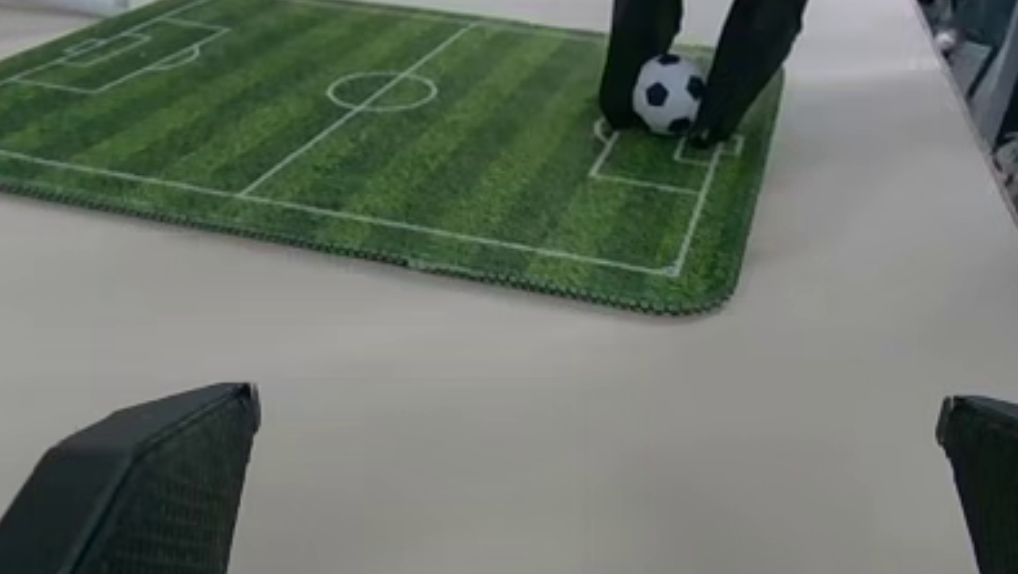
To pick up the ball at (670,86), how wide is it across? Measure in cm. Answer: 1.8cm wide.
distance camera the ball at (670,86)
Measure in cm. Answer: About 28.1cm.
